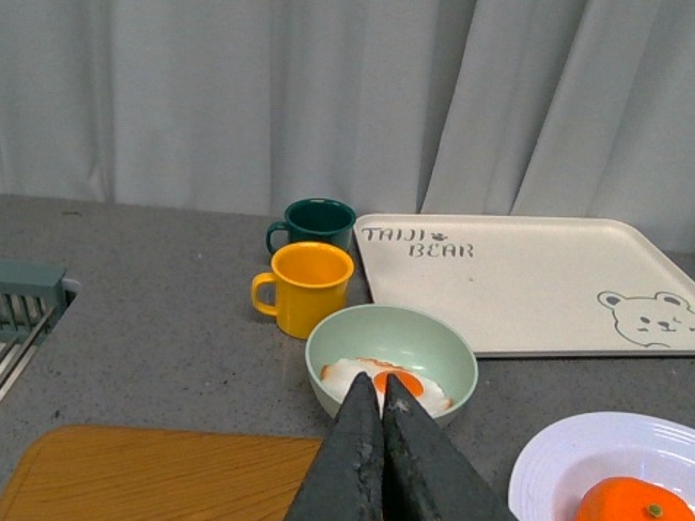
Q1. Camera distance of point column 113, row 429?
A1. approx. 425 mm

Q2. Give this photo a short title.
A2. Gripper over a tabletop of dishes

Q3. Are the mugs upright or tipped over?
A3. Both mugs are standing upright.

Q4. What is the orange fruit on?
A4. The orange fruit is on a white plate.

